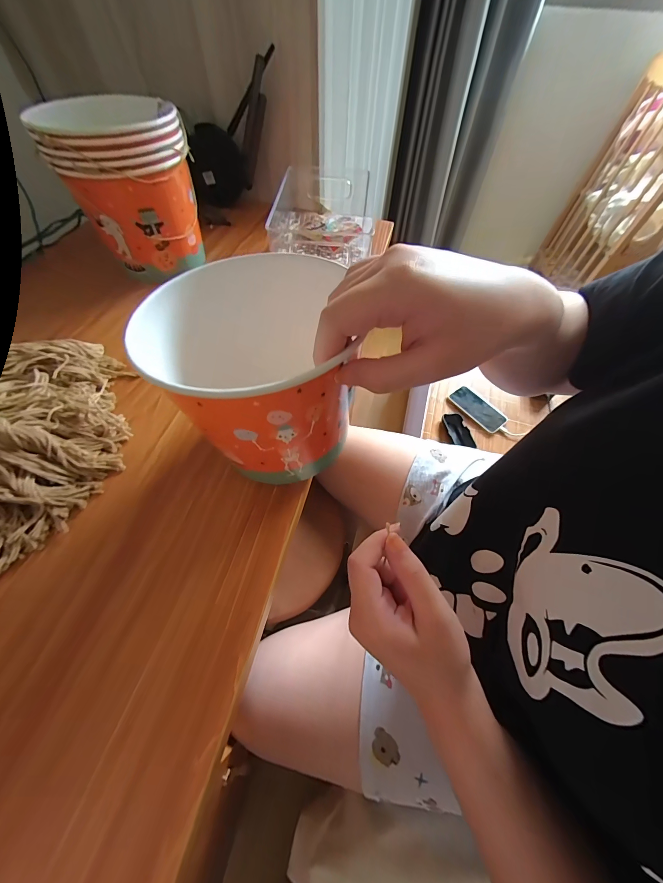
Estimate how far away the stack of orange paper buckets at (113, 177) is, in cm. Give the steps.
Edges: (78, 96), (200, 265)
Actual size ~ 30.7 cm
Size in pixels = sqrt((200 - 78)**2 + (265 - 96)**2) = 208 px
Focal length ~ 300 px
Distance = focal length * actual size / size in pixels = 300 * 30.7 / 208 = 44.3 cm
